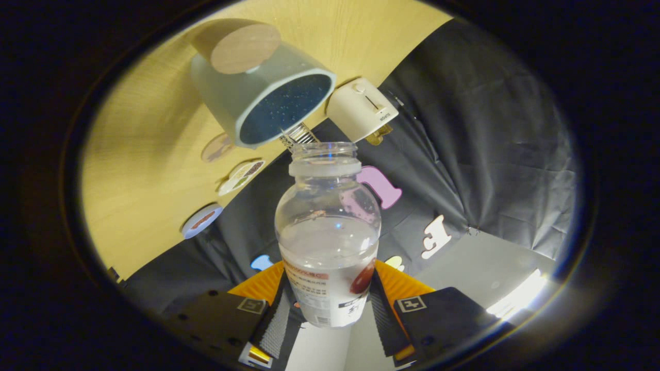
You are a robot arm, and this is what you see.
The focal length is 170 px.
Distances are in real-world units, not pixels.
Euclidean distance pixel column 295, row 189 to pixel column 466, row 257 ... 70.0in
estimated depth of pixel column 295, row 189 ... 3.8in
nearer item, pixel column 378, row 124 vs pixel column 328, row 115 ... Pixel column 378, row 124
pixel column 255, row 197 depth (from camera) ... 29.8in
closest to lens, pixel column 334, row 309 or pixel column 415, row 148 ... Pixel column 334, row 309
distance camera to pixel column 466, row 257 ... 43.5in
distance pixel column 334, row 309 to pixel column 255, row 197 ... 30.2in
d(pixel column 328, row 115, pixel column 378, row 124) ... 7.8in
